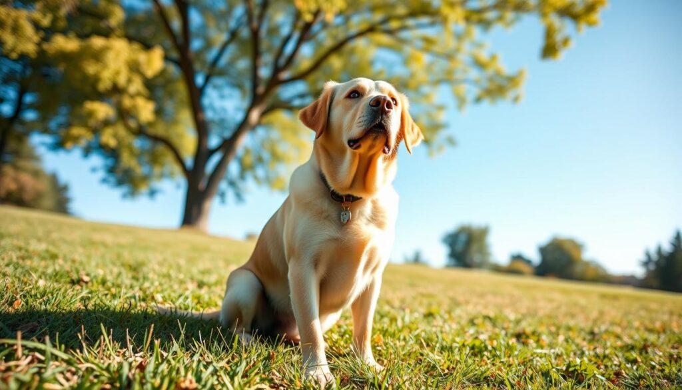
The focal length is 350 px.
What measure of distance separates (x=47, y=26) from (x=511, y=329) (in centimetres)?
1832

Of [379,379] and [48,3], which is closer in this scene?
[379,379]

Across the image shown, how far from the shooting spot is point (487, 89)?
1497 centimetres

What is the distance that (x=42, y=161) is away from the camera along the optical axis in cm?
4750

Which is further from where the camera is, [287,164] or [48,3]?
[287,164]

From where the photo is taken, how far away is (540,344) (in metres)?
3.14

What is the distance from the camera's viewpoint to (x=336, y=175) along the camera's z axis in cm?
217

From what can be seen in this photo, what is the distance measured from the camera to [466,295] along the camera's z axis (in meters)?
7.14

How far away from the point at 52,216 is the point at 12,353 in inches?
662

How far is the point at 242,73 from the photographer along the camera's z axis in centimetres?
1911

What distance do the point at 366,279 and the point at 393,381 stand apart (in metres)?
0.59

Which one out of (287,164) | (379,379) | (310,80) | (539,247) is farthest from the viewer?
(539,247)

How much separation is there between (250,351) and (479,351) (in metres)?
1.70

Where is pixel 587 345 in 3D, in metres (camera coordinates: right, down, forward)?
(2.33, 1.42, 3.32)

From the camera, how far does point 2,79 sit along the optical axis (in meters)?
17.8

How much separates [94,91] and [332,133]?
17233 mm

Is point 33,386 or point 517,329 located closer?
point 33,386

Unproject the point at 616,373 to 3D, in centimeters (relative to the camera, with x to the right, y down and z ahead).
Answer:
(197, 127, 251)

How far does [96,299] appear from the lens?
7.91 ft

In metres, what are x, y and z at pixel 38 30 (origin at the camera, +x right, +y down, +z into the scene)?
(-12.59, -6.86, 14.66)

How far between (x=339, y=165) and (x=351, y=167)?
0.31 ft

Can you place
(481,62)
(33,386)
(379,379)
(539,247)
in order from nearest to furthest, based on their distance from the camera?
(33,386), (379,379), (481,62), (539,247)

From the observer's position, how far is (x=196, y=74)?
1778cm
